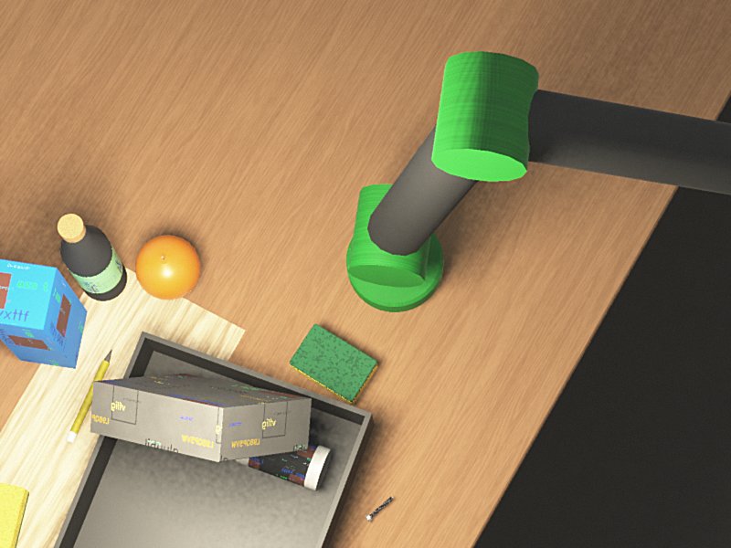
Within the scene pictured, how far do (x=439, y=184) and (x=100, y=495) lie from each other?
2.210 feet

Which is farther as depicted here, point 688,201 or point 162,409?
point 688,201

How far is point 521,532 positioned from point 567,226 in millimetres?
936

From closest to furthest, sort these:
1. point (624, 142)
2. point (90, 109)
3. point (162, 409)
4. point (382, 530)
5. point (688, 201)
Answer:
point (624, 142), point (162, 409), point (382, 530), point (90, 109), point (688, 201)

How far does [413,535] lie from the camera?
8.100 ft

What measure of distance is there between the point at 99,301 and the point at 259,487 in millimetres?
316

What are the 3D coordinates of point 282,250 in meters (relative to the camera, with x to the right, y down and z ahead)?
(-0.105, -0.030, 2.573)

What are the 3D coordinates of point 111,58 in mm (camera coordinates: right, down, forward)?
(-334, -282, 2654)

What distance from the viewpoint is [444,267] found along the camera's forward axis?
2558 mm

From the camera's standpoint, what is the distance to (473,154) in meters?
1.938

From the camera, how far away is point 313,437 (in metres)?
2.503

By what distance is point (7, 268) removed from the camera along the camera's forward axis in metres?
2.364

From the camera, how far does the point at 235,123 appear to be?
8.601 ft

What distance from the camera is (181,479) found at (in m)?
2.496

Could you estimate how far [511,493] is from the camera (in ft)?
11.090

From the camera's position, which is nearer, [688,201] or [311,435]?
[311,435]

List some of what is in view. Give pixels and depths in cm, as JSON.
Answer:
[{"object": "box", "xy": [39, 314], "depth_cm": 234.7}, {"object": "bottle", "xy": [91, 258], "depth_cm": 241.5}]

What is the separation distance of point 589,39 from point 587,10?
4.1cm
